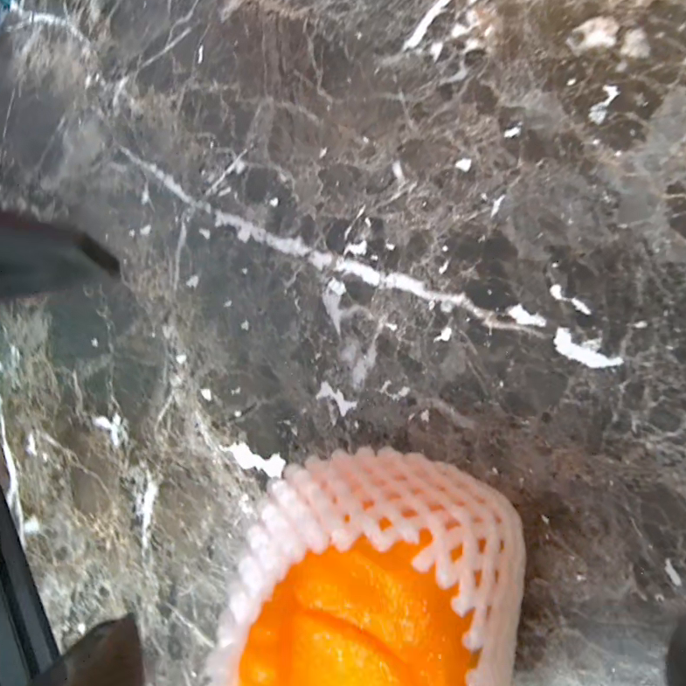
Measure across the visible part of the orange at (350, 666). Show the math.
Actual span ≈ 5.2 cm
Edges: (239, 666), (473, 666)
Apparent span = 473 - 239 = 234 px
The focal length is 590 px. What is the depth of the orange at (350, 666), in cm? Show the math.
Depth = focal length × actual span / apparent span = 590 × 5.2 / 234 = 13.1 cm
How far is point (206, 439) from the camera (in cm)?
25.5
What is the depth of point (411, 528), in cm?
13.6
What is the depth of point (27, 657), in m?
0.287
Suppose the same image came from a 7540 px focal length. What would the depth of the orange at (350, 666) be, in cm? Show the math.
Depth = focal length × actual span / apparent span = 7540 × 5.2 / 234 = 167.6 cm
